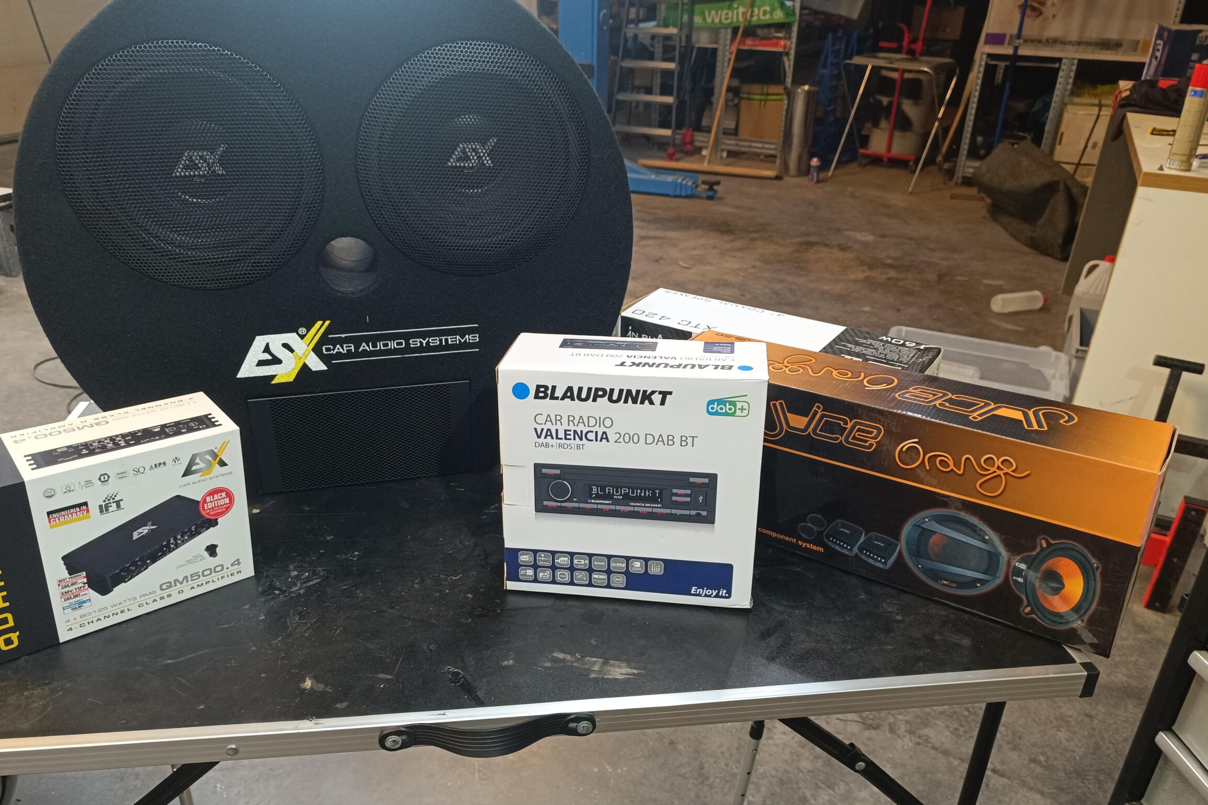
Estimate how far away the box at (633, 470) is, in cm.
82.4
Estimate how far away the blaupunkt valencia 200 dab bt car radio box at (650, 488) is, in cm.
82.4
